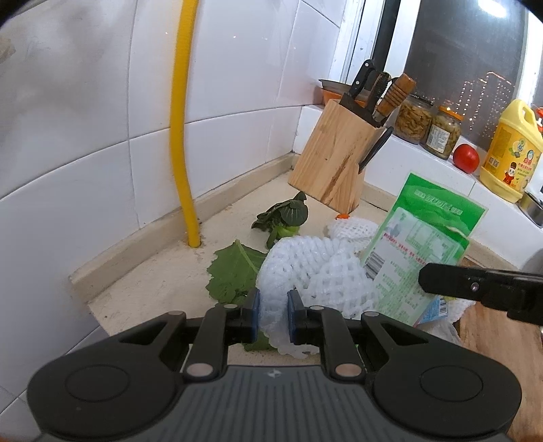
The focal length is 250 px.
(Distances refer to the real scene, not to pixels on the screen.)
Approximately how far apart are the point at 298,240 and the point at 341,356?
110mm

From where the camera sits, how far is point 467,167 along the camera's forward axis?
43.7cm

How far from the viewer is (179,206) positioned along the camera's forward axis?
36.5 cm

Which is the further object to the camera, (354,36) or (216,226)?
(354,36)

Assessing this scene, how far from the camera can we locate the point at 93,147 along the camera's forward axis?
0.651 feet

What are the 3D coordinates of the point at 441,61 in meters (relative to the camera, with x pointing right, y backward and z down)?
(0.427, -0.420, -0.444)

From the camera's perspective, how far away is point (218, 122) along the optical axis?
1.150 feet

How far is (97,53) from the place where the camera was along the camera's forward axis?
0.144 m

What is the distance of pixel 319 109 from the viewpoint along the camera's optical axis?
1.846 ft

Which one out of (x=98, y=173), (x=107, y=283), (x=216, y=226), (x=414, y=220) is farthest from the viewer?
(x=216, y=226)

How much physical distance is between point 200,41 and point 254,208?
1.006 ft

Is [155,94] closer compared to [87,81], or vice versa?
[87,81]

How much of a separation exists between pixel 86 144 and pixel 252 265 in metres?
0.262

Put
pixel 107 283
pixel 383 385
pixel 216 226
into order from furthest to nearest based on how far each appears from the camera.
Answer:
pixel 216 226 > pixel 107 283 > pixel 383 385

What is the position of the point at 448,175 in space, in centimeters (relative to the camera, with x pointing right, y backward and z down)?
(39.0, -45.6, -13.5)

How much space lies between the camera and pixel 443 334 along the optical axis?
0.255 metres

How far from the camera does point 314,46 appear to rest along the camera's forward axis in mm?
451

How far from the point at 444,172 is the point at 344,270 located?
1.586 ft

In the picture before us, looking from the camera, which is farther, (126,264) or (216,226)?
(216,226)

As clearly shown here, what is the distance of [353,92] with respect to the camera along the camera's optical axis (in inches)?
15.93

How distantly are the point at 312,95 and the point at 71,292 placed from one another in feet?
2.118

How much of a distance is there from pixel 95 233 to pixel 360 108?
17.99 inches

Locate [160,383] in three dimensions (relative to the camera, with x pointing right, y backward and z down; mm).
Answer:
(-28, -51, 37)
